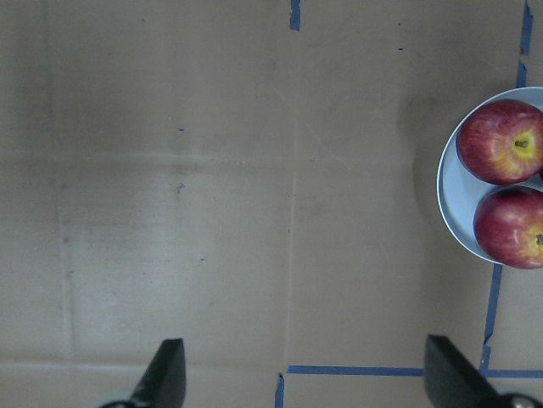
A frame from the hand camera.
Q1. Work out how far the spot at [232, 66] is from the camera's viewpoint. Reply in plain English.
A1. Around 398mm.

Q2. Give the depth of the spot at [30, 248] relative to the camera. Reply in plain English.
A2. About 428mm.

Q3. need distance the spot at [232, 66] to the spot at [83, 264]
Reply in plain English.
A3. It's about 266mm.

